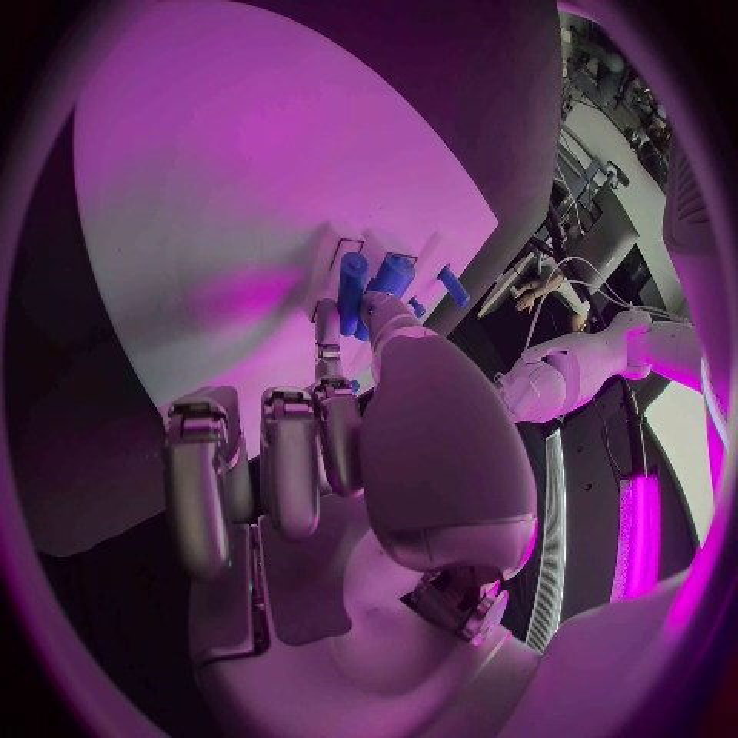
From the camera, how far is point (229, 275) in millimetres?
88

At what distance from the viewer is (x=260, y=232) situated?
3.31 inches

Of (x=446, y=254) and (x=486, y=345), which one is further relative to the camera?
(x=486, y=345)

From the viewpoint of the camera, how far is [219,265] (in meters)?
0.08

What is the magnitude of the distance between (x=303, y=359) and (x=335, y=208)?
12.4 centimetres

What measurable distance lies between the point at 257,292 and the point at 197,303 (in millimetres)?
35

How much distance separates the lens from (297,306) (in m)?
0.14

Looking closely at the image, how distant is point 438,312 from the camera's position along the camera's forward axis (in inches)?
16.45

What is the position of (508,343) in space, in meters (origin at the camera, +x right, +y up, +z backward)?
(1.663, 0.223, -2.033)

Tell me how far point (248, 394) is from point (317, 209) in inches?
5.77

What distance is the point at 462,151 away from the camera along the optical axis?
0.11 m

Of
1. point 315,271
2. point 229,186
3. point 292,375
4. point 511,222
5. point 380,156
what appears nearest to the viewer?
point 229,186

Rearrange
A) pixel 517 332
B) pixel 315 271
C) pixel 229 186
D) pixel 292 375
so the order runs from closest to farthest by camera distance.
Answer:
1. pixel 229 186
2. pixel 315 271
3. pixel 292 375
4. pixel 517 332

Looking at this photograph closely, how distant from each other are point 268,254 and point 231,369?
8.2 cm

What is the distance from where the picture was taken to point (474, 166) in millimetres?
133

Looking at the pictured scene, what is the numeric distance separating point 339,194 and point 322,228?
18 millimetres

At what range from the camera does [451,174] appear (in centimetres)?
12.6

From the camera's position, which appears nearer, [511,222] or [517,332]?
[511,222]

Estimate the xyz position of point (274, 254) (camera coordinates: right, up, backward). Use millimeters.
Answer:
(-47, 48, -98)

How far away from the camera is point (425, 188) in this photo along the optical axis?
0.12 m

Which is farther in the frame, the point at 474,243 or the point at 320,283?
the point at 474,243

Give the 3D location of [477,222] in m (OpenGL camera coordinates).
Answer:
(0.141, 0.144, -0.209)

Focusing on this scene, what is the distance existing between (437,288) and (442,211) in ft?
0.42
